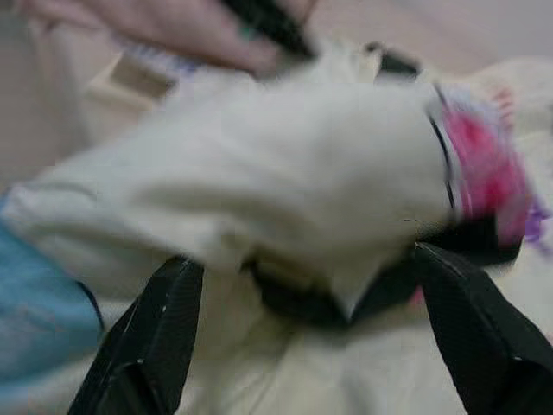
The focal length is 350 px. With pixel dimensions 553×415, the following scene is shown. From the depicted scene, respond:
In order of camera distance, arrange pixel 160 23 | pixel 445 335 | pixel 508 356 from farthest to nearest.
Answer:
pixel 160 23 > pixel 445 335 > pixel 508 356

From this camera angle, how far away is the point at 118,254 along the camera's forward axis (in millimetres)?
110

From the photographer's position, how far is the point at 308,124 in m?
0.12

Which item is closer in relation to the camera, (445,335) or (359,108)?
(445,335)

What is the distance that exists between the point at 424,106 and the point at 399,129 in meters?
0.02

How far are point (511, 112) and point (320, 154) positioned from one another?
587 millimetres

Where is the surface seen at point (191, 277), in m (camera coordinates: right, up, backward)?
(-0.023, -0.021, -0.097)

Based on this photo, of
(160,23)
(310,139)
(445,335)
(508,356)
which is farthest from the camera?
(160,23)

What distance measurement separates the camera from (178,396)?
0.08m

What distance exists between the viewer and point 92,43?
0.51 m

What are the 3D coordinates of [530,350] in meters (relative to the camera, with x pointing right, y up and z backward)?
(0.049, -0.029, -0.067)

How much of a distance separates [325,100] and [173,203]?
6.1 cm

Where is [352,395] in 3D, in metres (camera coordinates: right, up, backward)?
(0.042, -0.107, -0.192)

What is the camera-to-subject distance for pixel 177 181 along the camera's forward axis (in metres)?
0.10

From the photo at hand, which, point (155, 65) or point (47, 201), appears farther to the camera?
point (155, 65)

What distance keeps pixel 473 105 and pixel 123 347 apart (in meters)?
0.14

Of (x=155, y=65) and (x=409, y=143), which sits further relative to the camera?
(x=155, y=65)

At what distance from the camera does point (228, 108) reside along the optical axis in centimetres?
12.5

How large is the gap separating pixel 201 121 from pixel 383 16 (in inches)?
35.47

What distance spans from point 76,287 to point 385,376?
6.65 inches

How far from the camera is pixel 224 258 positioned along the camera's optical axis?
11.0 cm

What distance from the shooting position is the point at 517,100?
59.2cm

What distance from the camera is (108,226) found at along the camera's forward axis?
0.339ft
